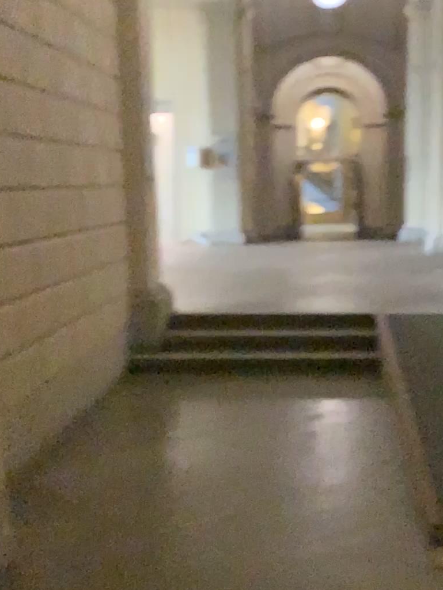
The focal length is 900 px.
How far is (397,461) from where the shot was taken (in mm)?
4748

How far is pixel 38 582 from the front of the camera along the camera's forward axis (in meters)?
3.48

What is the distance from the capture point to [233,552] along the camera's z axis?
12.1ft

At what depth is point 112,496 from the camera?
14.6 feet

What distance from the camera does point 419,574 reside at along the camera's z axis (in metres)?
3.41

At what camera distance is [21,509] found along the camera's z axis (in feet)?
14.1
